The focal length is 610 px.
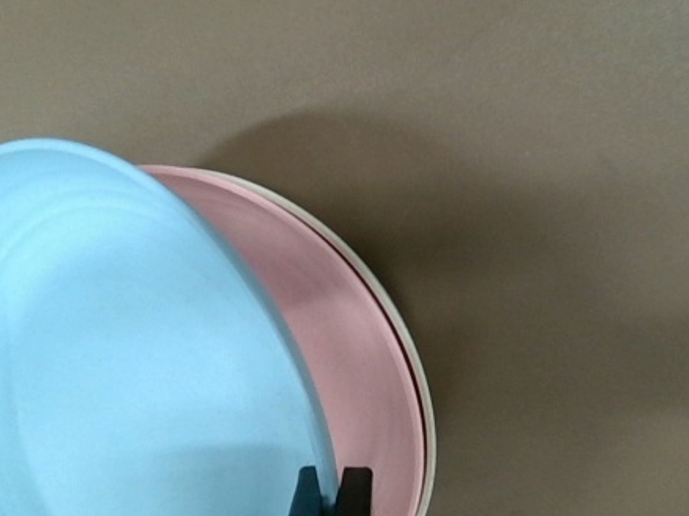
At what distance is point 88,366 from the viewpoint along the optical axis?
21.4 cm

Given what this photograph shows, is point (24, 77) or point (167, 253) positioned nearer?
point (167, 253)

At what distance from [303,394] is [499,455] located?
107mm

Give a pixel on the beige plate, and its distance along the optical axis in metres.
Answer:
(422,405), 0.214 metres

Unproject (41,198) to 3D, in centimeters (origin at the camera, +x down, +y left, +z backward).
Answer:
(-1.8, 9.2, -19.0)

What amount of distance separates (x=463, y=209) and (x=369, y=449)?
0.093 m

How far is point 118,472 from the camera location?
217 millimetres

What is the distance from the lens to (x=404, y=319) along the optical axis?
22.3cm

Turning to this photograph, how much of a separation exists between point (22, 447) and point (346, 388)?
0.125 m

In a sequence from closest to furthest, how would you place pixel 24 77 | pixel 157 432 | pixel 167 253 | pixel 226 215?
pixel 167 253 < pixel 157 432 < pixel 226 215 < pixel 24 77

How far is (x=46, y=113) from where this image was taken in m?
0.270

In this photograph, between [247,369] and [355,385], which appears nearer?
[247,369]

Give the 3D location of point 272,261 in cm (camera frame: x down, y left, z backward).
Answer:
(0.1, 2.7, -23.1)

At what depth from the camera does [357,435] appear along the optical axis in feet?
0.731

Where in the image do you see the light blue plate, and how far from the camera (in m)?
(72, 372), 0.217 m

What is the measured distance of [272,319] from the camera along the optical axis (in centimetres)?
15.2

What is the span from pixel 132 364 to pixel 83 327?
0.022m

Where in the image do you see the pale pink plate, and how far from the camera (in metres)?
[341,355], 0.226 metres

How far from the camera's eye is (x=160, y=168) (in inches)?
9.13

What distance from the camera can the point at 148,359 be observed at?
0.203 metres
